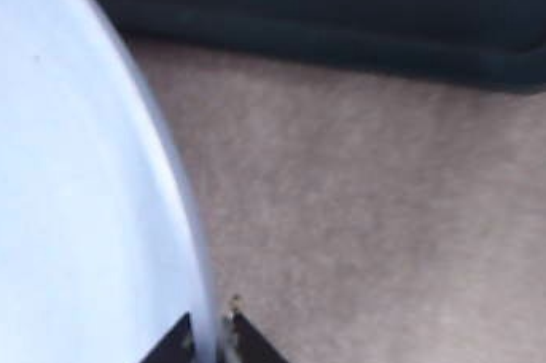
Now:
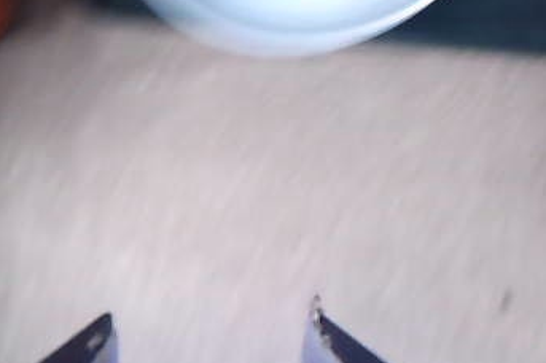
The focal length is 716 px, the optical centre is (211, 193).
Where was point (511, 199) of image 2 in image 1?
[446, 274]
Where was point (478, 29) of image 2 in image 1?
[416, 47]
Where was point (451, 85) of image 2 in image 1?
[378, 118]
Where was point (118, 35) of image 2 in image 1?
out of view
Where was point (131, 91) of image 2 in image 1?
out of view
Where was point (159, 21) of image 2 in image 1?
hidden
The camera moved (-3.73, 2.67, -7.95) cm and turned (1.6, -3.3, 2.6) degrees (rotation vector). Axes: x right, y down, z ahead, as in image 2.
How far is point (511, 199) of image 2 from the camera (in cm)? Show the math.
Same point in image 1: (446, 274)
Lens distortion: small
Without the rotation = (446, 274) rotated by (-1.6, 3.3, -2.6) degrees = (498, 284)
Disparity in y = 284 − 199 = 85 px
Pixels from centre = 284 − 193 = 91 px
Depth = (focal length × move down − pixels from centre × move ahead) / disparity = (716 × 2.67 − 91 × (-7.95)) / 85 = (1911.72 − (-723.45)) / 85 = 2635.17 / 85 = 31.0 cm
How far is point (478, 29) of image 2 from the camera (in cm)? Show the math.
Same point in image 1: (416, 47)
Lens distortion: small
Without the rotation = (416, 47) rotated by (-1.6, 3.3, -2.6) degrees = (454, 55)
Disparity in y = 55 − 29 = 26 px
Pixels from centre = 55 − 193 = -138 px
Depth = (focal length × move down − pixels from centre × move ahead) / disparity = (716 × 2.67 − (-138) × (-7.95)) / 26 = (1911.72 − 1097.1) / 26 = 814.62 / 26 = 31.3 cm
